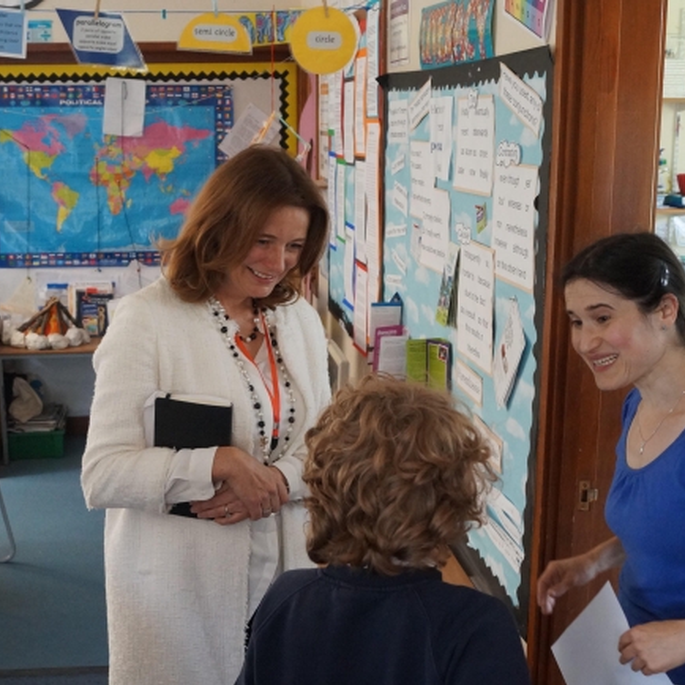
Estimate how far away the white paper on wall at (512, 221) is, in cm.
202.0
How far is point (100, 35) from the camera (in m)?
3.38
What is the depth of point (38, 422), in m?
5.90
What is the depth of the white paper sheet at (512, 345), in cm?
210.4
